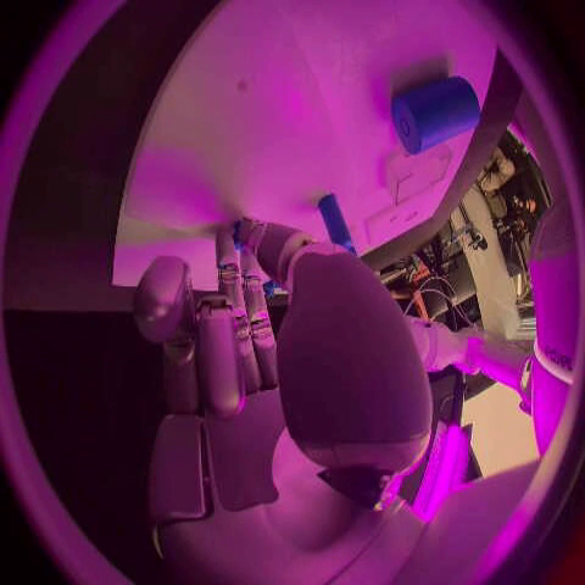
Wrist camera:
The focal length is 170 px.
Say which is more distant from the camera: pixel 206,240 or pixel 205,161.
pixel 206,240
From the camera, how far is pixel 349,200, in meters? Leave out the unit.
0.153
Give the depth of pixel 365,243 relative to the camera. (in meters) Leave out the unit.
0.276
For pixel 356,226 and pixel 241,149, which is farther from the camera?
pixel 356,226
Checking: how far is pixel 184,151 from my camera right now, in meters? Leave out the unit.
0.063
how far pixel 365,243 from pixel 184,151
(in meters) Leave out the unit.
0.289
